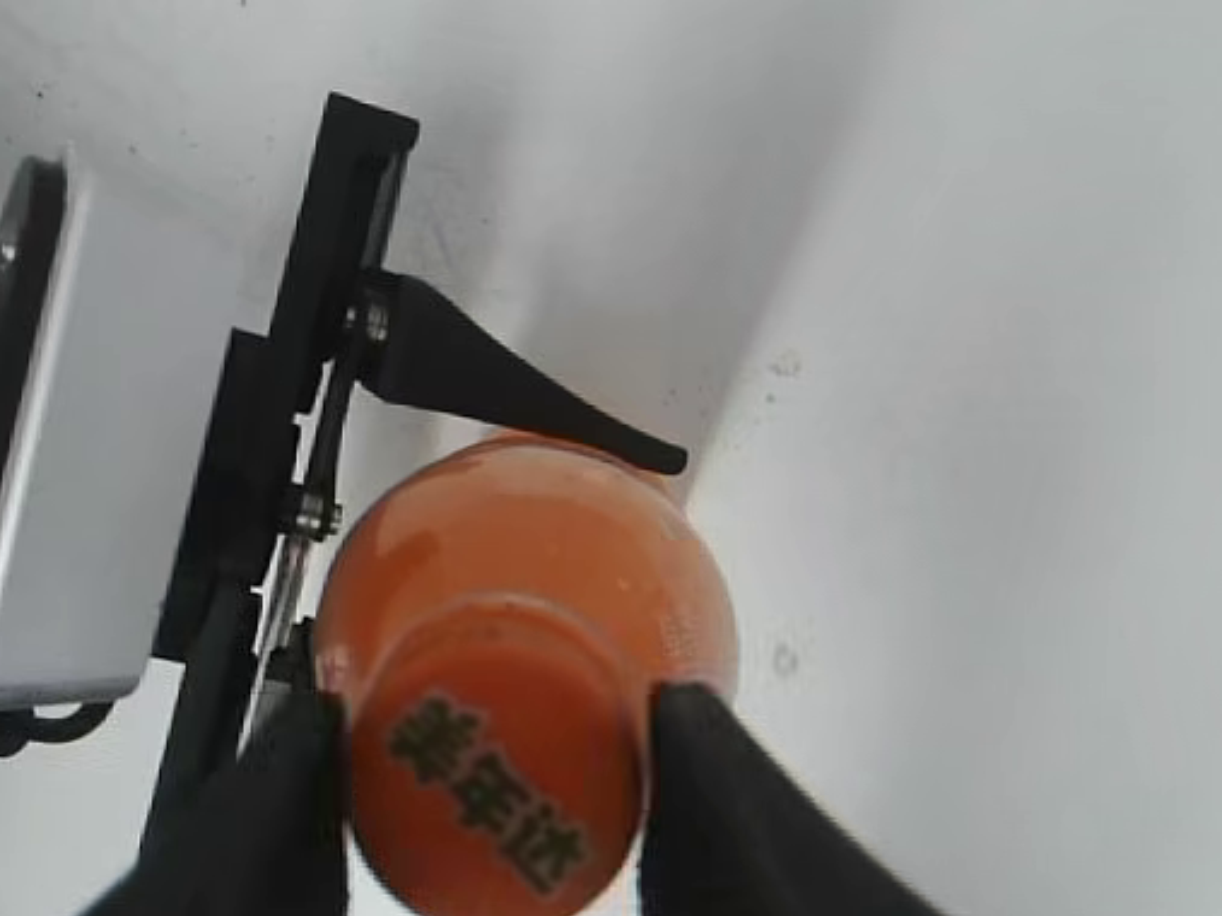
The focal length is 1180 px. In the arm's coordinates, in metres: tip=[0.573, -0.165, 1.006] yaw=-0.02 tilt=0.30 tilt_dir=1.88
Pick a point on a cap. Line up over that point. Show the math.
Cap: pixel (495, 808)
Where the gripper would land: (500, 783)
Error right in the picture ≈ 0.000 m
Error up in the picture ≈ 0.001 m
Picture right, in the arm's axes = (cos(yaw), sin(yaw)) = (cos(-0.02), sin(-0.02)) = (1.000, -0.020)
Picture up, in the arm's axes = (-sin(yaw), cos(yaw)) = (0.020, 1.000)
Move = error right * picture right + error up * picture up = 0.000 * (1.000, -0.020) + 0.001 * (0.020, 1.000) = (0.000, 0.001) m
Goal = tip + move = (0.573, -0.165) + (0.000, 0.001) = (0.573, -0.164) m
Distance to move = sqrt(0.000^2 + 0.001^2) = 0.001 m
Lined up to begin with (within 0.02 m)? 0.001 < 0.02, so yes
